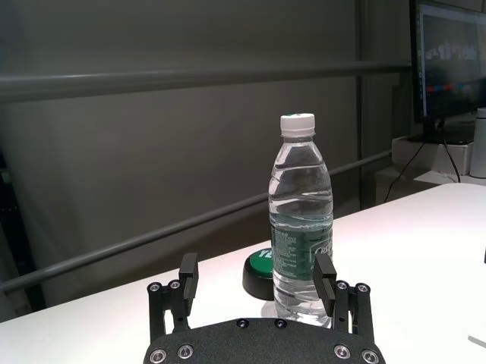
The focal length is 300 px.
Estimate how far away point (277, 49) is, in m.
1.028
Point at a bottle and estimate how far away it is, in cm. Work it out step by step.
Location: (299, 189)
Edges: (270, 220), (332, 220)
Size in pixels = 332 - 270 = 62 px
Physical size: about 6.0 cm
Distance = focal length * physical size / size in pixels = 300 * 6.0 / 62 = 29.0 cm
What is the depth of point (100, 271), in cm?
84.9
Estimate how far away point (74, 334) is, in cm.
34.3
